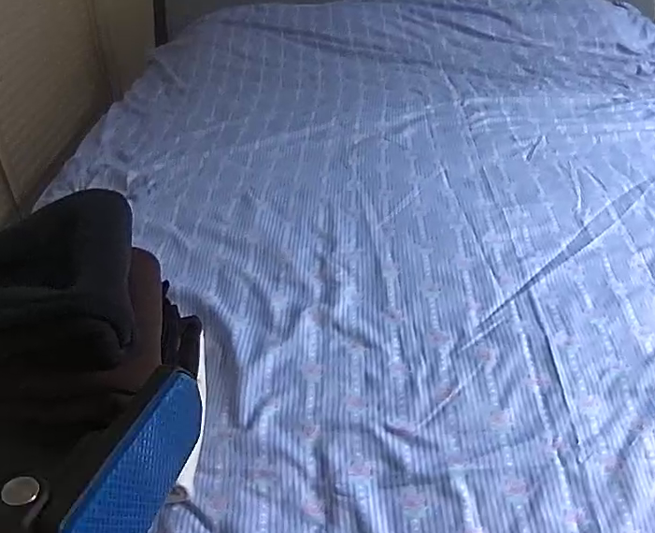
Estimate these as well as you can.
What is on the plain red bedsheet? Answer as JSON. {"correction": "The bedsheet isn't plain red; it is blue and white striped with small flowers.", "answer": "Nothing is lying on the open middle of the sheet."}
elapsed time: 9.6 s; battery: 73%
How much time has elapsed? The elapsed time is 9.6 s.
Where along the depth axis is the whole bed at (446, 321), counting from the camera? About 0.705m.
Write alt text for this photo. A bed covered with a striped, flower-patterned blue sheet, with dark folded fabric at the left.
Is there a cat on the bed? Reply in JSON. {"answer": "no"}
